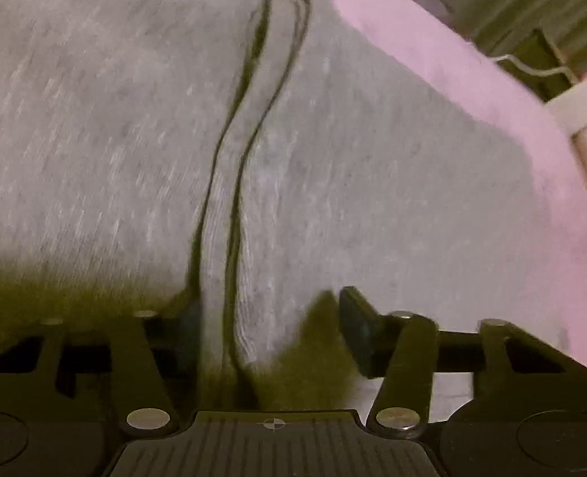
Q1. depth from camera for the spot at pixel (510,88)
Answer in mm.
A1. approx. 516 millimeters

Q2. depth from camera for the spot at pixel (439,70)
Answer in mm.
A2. approx. 369 millimeters

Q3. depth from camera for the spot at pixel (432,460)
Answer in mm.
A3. approx. 56 millimeters

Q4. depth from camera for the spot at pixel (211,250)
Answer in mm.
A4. approx. 142 millimeters

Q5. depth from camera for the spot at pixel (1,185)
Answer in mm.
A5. approx. 112 millimeters

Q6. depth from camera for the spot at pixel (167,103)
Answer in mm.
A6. approx. 145 millimeters

